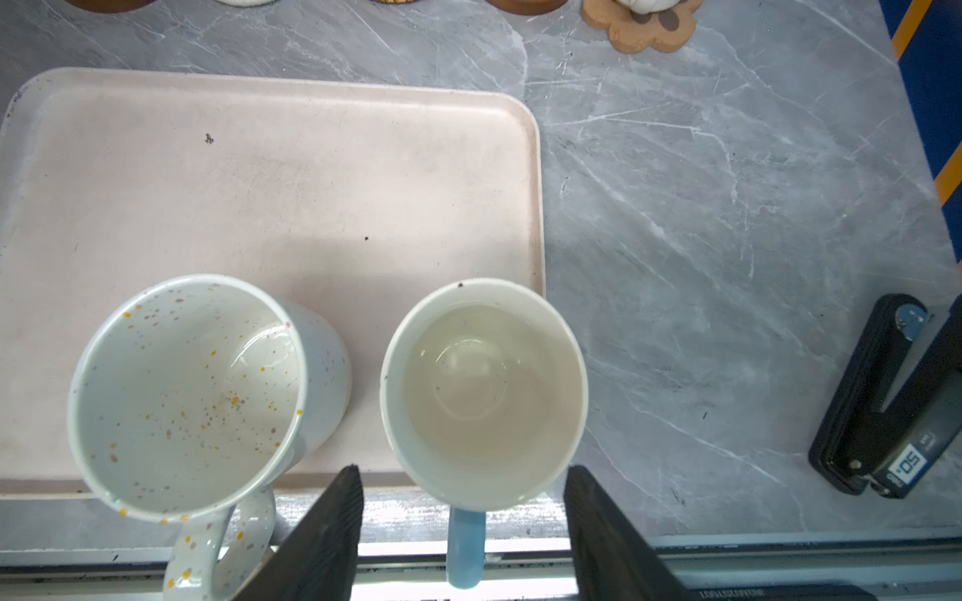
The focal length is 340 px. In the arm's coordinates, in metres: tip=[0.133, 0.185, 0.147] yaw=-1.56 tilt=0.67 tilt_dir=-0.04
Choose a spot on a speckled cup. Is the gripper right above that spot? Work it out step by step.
Speckled cup: at (187, 396)
Where the gripper would land: (458, 414)
Error right in the picture ≈ -0.149 m
Error up in the picture ≈ 0.015 m
Picture right, in the arm's axes = (cos(yaw), sin(yaw)) = (cos(-1.56), sin(-1.56)) = (0.011, -1.000)
Picture up, in the arm's axes = (-sin(yaw), cos(yaw)) = (1.000, 0.011)
Move = error right * picture right + error up * picture up = -0.149 * (0.011, -1.000) + 0.015 * (1.000, 0.011) = (0.013, 0.149) m
New position = tip + move = (0.133, 0.185) + (0.013, 0.149) = (0.146, 0.334) m
Length of the move = sqrt(0.013^2 + 0.149^2) = 0.150 m
Lined up (within 0.02 m)? 0.150 >= 0.02, so no
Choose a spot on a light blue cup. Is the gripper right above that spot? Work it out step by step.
Light blue cup: at (484, 389)
Where the gripper would land: (458, 414)
Error right in the picture ≈ 0.017 m
Error up in the picture ≈ 0.015 m
Picture right, in the arm's axes = (cos(yaw), sin(yaw)) = (cos(-1.56), sin(-1.56)) = (0.011, -1.000)
Picture up, in the arm's axes = (-sin(yaw), cos(yaw)) = (1.000, 0.011)
Move = error right * picture right + error up * picture up = 0.017 * (0.011, -1.000) + 0.015 * (1.000, 0.011) = (0.015, -0.017) m
New position = tip + move = (0.133, 0.185) + (0.015, -0.017) = (0.148, 0.168) m
Length of the move = sqrt(0.015^2 + (-0.017)^2) = 0.023 m
Lined up (within 0.02 m)? 0.023 >= 0.02, so no
